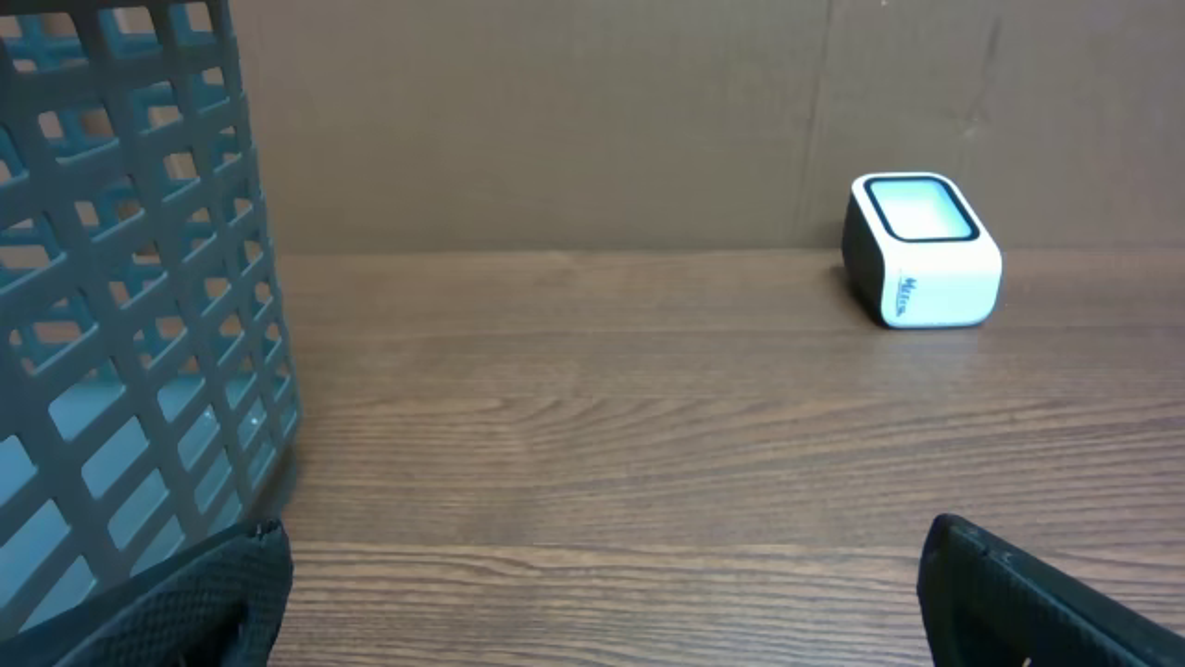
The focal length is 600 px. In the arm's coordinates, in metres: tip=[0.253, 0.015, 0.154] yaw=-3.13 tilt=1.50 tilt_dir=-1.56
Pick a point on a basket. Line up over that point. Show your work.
Basket: at (150, 401)
Spot straight below the gripper: below the picture
Error right in the picture ≈ -0.147 m
Error up in the picture ≈ 0.094 m
Picture right, in the arm's axes = (cos(yaw), sin(yaw)) = (cos(-3.13), sin(-3.13)) = (-1.000, -0.012)
Picture up, in the arm's axes = (-sin(yaw), cos(yaw)) = (0.012, -1.000)
Move = error right × picture right + error up × picture up = -0.147 × (-1.000, -0.012) + 0.094 × (0.012, -1.000) = (0.148, -0.092) m
Goal = tip + move = (0.253, 0.015) + (0.148, -0.092) = (0.401, -0.077) m
Distance to move = √(0.148² + (-0.092)²) = 0.174 m
Lined up before the move (within 0.02 m)? 0.174 ≥ 0.02, so no
